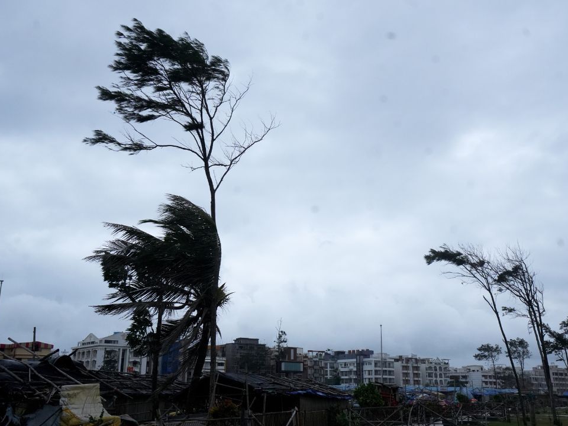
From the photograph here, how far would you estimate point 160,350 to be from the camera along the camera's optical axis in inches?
611

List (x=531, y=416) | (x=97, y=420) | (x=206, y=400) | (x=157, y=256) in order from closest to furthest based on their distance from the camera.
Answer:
(x=97, y=420) → (x=157, y=256) → (x=206, y=400) → (x=531, y=416)

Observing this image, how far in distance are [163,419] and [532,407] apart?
20576mm

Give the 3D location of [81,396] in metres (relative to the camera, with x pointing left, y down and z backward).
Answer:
(5.77, 5.23, -14.52)

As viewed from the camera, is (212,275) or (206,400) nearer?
(212,275)

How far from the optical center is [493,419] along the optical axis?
113ft

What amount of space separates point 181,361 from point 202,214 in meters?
4.74

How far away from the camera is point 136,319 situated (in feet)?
55.3

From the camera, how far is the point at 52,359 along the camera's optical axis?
18.6 m

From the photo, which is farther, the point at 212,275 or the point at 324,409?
the point at 324,409

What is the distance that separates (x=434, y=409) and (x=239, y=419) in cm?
1648

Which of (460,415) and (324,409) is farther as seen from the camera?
(460,415)

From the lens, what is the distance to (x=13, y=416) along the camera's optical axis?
13314 mm

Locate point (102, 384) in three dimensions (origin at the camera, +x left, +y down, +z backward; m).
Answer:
(7.08, 6.69, -19.77)

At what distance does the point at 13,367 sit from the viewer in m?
16.9

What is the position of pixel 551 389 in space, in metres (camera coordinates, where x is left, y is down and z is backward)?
(-14.09, 9.32, -26.11)

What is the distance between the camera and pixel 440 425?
2629 centimetres

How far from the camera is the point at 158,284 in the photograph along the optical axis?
16.1 meters

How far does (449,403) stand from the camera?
109ft

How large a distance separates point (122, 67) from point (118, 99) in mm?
1219

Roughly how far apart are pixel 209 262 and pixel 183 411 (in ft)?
25.9

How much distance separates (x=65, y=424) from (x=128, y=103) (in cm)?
1095

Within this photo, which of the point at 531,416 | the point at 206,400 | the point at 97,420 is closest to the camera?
the point at 97,420
